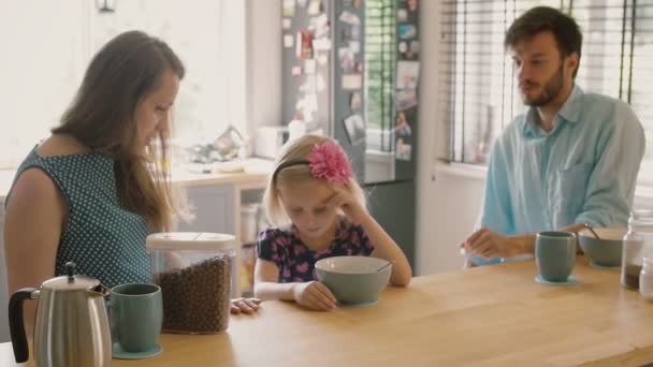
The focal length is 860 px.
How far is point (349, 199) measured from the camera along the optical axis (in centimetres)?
215

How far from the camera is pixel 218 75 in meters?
4.61

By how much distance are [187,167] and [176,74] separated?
77.3 inches

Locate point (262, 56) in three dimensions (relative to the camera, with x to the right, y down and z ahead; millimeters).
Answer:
(-338, -673, 4531)

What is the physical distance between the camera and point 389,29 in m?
4.30

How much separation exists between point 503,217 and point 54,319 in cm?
184

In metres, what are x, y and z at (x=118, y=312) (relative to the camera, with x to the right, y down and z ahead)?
(-0.37, 0.23, 1.50)

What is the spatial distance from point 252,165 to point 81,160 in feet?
7.29

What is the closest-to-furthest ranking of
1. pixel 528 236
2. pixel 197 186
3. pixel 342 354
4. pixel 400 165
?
pixel 342 354
pixel 528 236
pixel 197 186
pixel 400 165

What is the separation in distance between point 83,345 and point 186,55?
11.0 feet

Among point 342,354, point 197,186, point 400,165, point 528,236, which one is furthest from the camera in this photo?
point 400,165

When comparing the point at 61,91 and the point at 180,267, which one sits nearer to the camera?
the point at 180,267

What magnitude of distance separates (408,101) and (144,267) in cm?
250

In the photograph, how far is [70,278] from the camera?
1349 millimetres

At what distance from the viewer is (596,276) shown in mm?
2133

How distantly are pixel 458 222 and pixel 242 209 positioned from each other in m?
1.08

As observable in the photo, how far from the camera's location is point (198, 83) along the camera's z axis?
4578 mm

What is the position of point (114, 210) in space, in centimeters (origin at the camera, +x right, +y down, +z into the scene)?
(-50, 7, 204)

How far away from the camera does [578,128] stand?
266 cm

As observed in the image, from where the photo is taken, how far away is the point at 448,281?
2066 mm

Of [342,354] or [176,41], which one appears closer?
[342,354]

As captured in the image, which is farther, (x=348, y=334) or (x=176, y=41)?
(x=176, y=41)

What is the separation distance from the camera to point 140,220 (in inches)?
82.2
